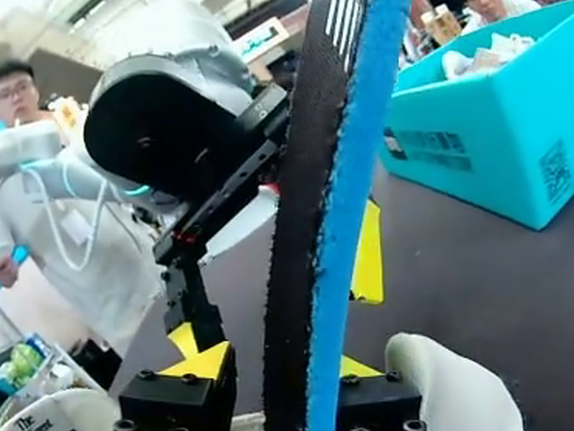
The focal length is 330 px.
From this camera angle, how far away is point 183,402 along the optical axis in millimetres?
66

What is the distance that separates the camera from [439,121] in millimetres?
292

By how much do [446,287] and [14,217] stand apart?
1054mm

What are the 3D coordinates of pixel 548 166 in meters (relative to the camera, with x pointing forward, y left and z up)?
(0.206, -0.219, 0.042)

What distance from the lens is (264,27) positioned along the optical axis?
21.205 feet

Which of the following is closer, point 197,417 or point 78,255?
point 197,417

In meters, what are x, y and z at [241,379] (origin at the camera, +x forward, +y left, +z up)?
(0.321, 0.048, -0.178)

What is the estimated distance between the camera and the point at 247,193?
198mm

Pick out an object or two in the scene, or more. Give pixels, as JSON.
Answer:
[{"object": "insole", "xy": [337, 231]}]

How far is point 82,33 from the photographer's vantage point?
177.90 inches

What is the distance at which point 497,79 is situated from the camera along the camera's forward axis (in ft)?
0.61

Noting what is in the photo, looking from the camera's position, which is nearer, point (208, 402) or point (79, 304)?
point (208, 402)

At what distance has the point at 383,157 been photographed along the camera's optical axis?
528 millimetres

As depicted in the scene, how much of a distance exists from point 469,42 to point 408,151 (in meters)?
0.31

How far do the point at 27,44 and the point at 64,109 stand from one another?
1.42m

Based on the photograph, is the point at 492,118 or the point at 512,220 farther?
the point at 512,220

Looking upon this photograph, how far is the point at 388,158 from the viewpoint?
0.51m

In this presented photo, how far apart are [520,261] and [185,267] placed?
25.9 centimetres
